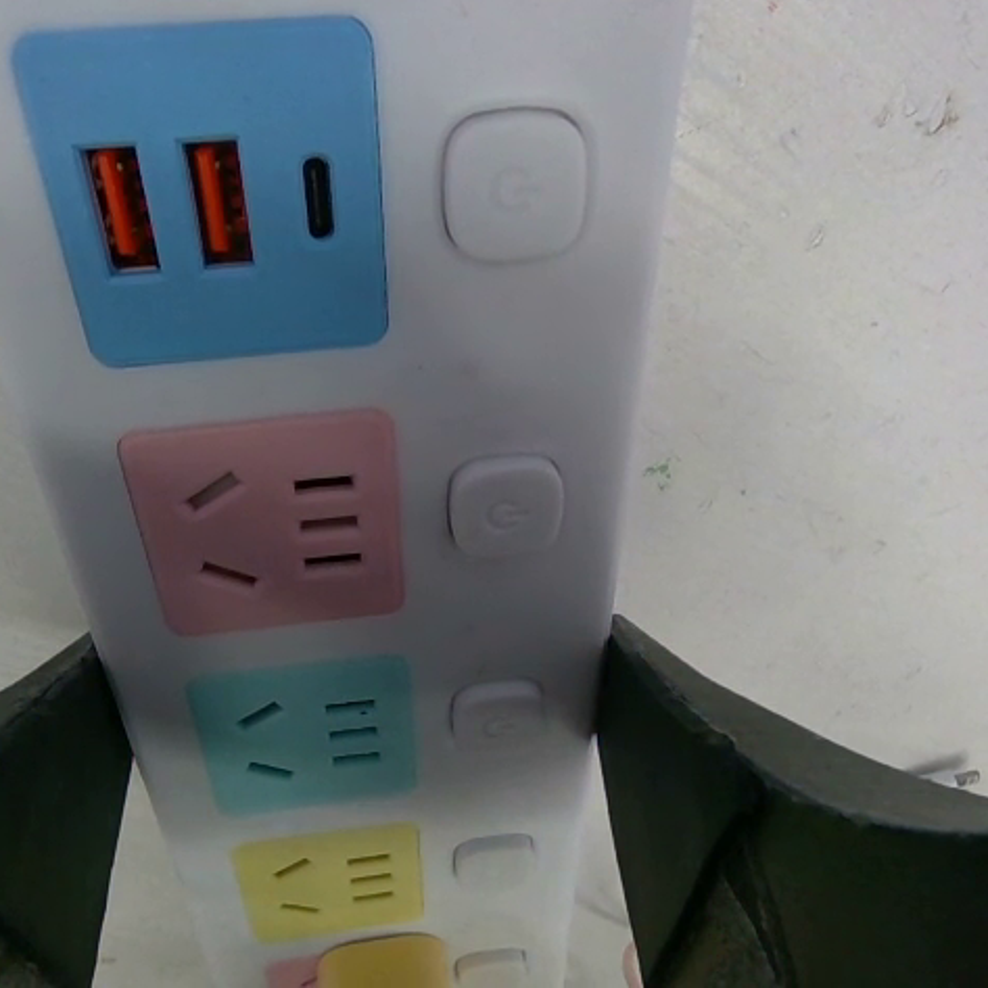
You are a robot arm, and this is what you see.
<question>the yellow outlet located at 335,882 less than 20 millimetres from the end effector fingertips
Options: No | Yes</question>
<answer>No</answer>
<question>how far r the fingers from the socket located at 266,516
Options: 50 millimetres | 95 millimetres | 26 millimetres</question>
<answer>50 millimetres</answer>
